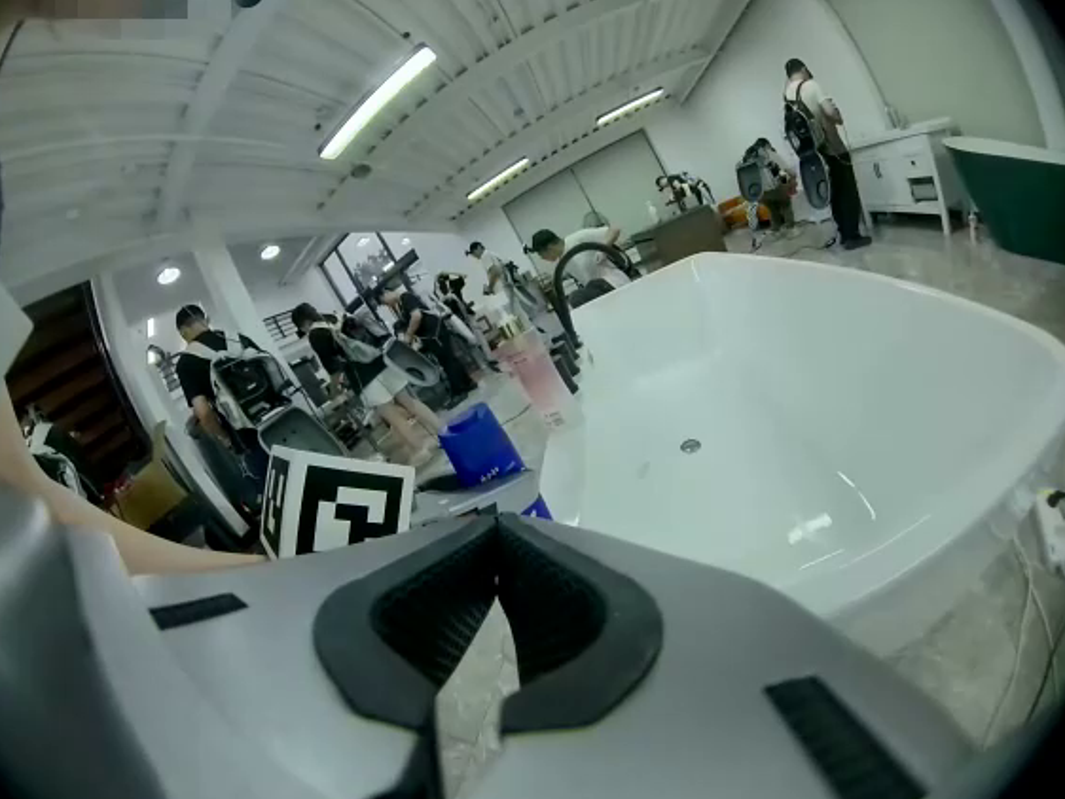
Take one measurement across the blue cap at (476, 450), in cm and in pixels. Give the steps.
True size ≈ 5.4 cm
Opposite edges: (451, 465), (507, 432)
Size in pixels = √((507 - 451)² + (465 - 432)²) = 65 px
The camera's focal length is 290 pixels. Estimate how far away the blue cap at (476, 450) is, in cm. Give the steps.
Distance = focal length · true size / size in pixels = 290 · 5.4 / 65 = 24.1 cm
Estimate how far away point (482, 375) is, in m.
3.543
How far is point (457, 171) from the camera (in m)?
3.850
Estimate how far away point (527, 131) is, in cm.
348.3
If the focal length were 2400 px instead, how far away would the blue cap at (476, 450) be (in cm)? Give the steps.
Distance = focal length · true size / size in pixels = 2400 · 5.4 / 65 = 199.4 cm
